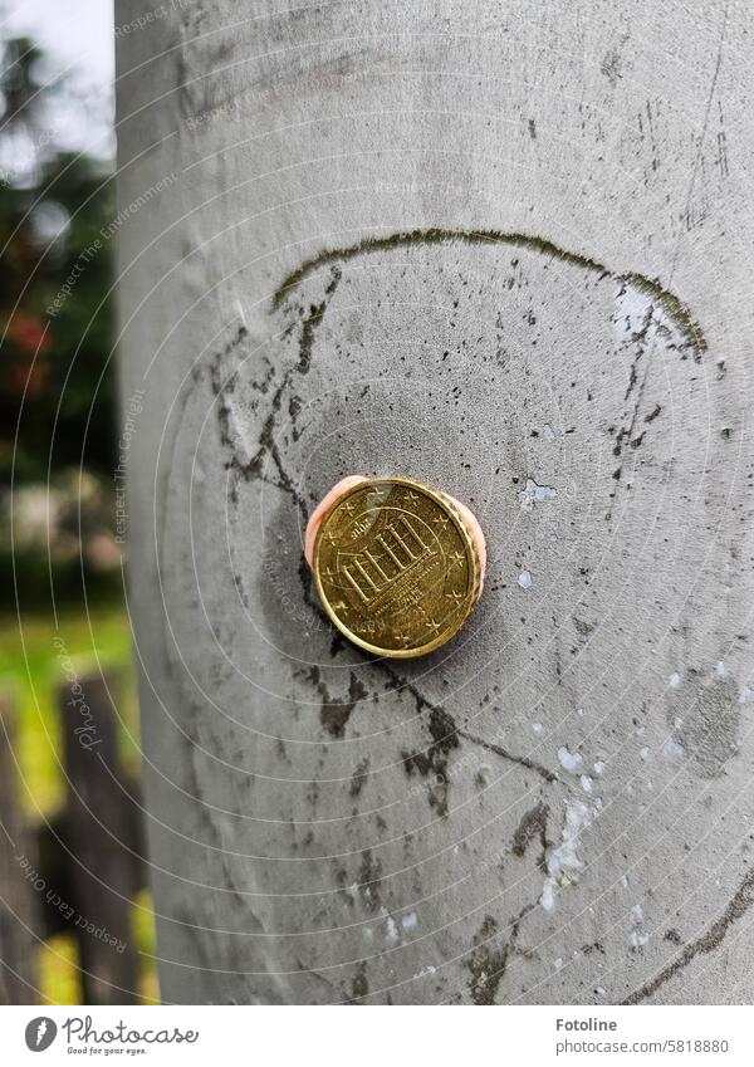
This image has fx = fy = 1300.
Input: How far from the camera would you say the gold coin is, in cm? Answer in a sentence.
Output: It's roughly 15.7 centimeters from the lens.
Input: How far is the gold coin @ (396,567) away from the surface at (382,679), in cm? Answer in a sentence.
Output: That's roughly 1.6 centimeters.
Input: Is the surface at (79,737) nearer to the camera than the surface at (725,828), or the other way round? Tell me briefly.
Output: The surface at (725,828), by the look of it.
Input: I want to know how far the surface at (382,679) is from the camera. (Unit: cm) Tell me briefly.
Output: 16.3 centimeters, roughly.
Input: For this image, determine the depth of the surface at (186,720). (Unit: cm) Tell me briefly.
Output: Roughly 17.6 centimeters.
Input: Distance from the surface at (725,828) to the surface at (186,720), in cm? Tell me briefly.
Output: Around 7.1 centimeters, point to point.
